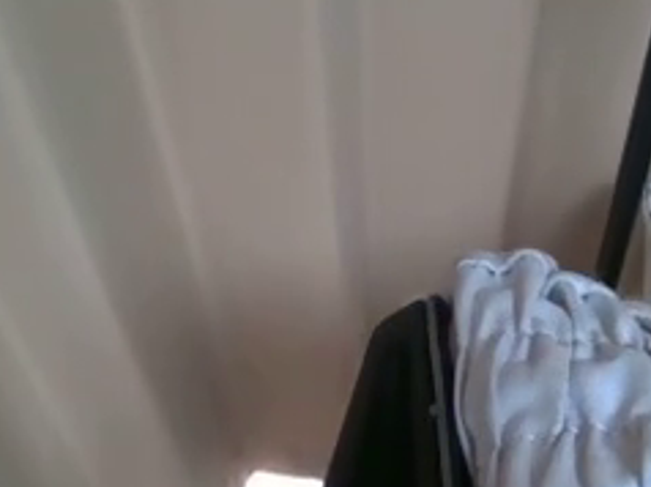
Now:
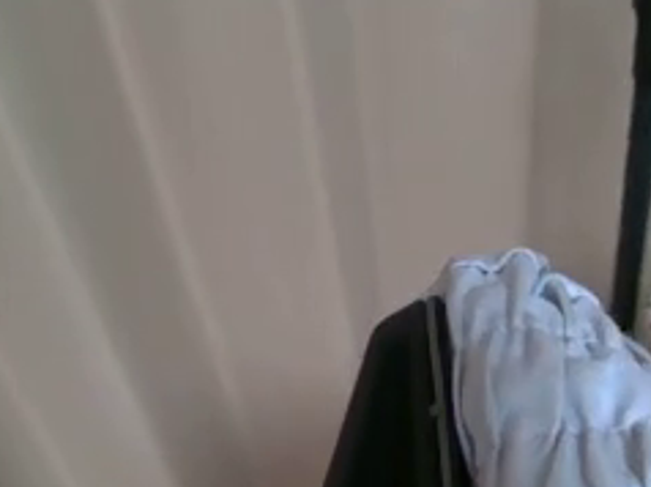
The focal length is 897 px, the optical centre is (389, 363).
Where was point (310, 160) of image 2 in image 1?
[297, 1]
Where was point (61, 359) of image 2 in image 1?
[9, 214]
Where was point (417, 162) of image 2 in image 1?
[412, 16]
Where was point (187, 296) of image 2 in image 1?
[152, 151]
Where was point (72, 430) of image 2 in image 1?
[21, 294]
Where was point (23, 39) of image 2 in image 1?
out of view
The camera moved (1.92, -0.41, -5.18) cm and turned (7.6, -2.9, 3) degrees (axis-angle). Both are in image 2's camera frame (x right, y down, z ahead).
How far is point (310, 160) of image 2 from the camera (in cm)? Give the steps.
Same point in image 1: (297, 1)
Lens distortion: small
Corrected for the turn = (297, 1) rotated by (-7.6, 2.9, -3) degrees = (331, 138)
Disparity in y = 138 - 160 = -22 px
Pixels from centre = 138 - 363 = -225 px
Depth = (focal length · move down - pixels from centre · move ahead) / disparity = (897 · (-0.41) - (-225) · (-5.18)) / (-22) = (-367.77 - 1165.5) / (-22) = -1533.27 / (-22) = 69.7 cm
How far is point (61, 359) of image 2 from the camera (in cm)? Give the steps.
Same point in image 1: (9, 214)
Lens distortion: small
Corrected for the turn = (9, 214) rotated by (-7.6, 2.9, -3) degrees = (62, 354)
Disparity in y = 354 - 359 = -5 px, too small to triangulate
Estimated depth ≈ 70.8 cm
